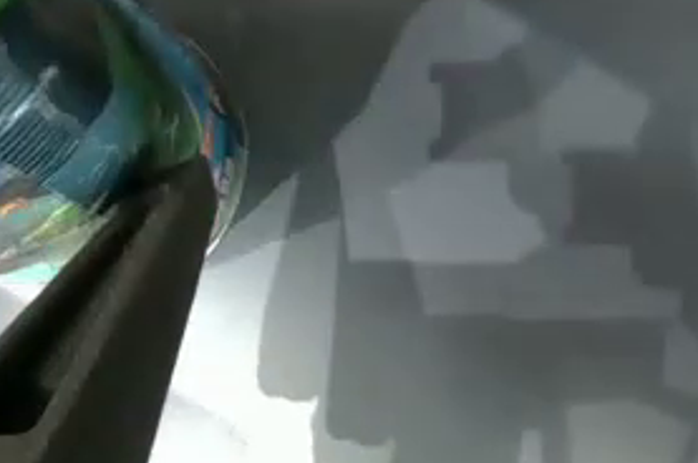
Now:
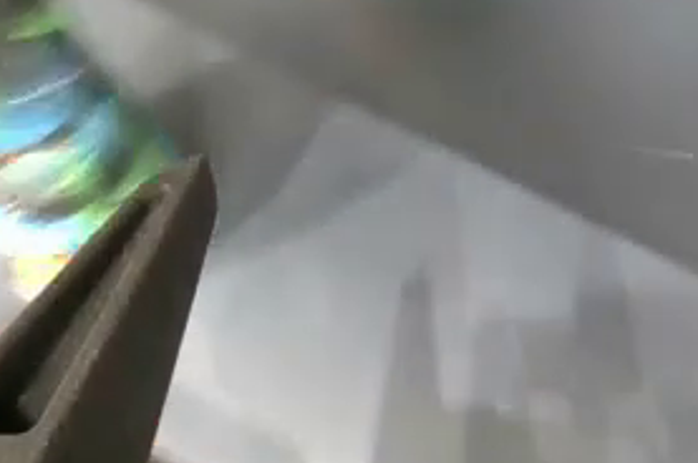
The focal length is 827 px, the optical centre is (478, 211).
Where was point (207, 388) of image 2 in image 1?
hidden
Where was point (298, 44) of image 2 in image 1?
out of view
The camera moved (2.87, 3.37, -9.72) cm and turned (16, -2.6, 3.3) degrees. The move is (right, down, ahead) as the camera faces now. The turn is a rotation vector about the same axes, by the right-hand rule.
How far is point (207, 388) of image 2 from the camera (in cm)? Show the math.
In image 1: hidden, so can't triangulate
Depth by eye ≈ 27.6 cm
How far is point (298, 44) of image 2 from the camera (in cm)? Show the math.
In image 1: out of view, so can't triangulate
Depth by eye ≈ 34.3 cm
